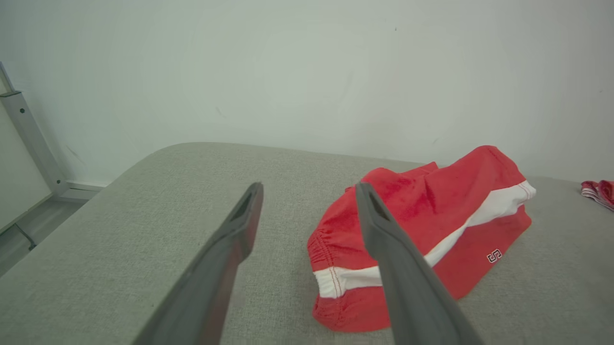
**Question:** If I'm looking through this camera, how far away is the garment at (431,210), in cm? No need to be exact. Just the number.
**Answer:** 24

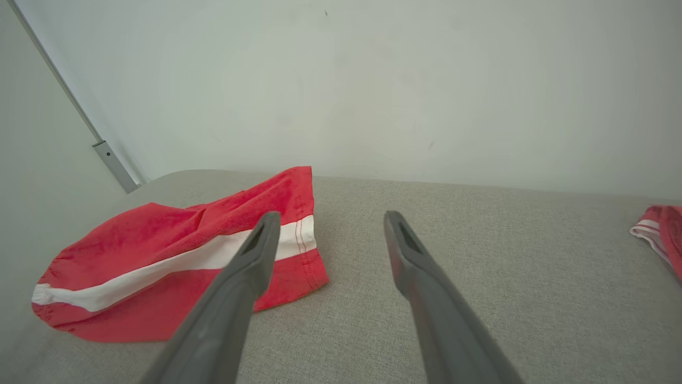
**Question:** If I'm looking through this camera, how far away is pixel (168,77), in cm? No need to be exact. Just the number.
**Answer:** 62

